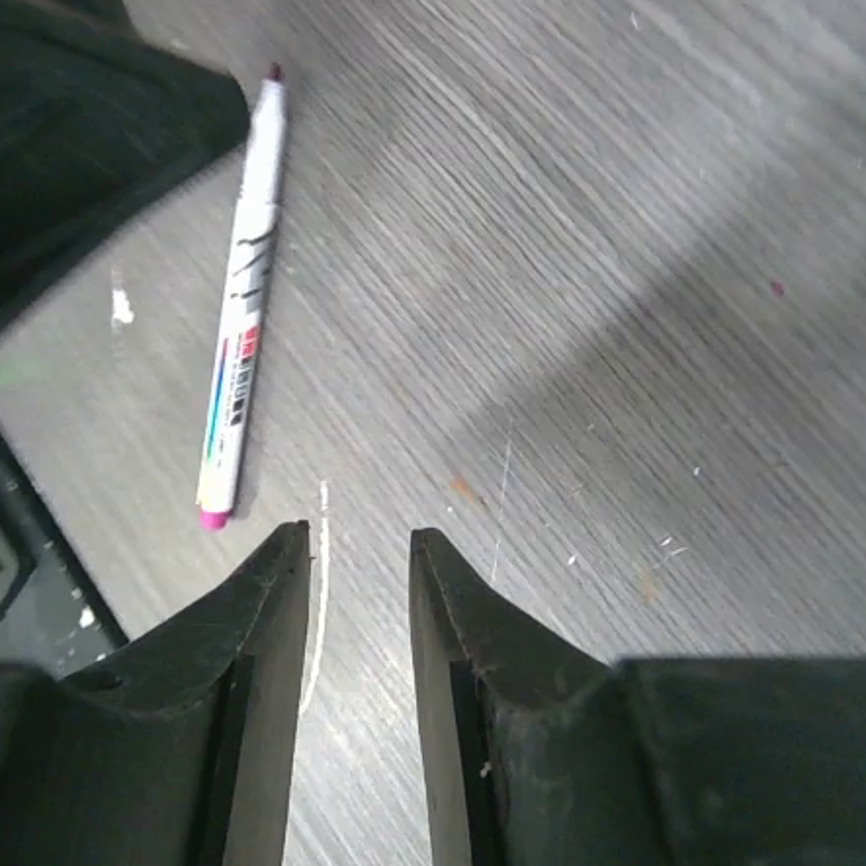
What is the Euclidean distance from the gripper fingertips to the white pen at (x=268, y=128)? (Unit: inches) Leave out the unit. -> 4.5
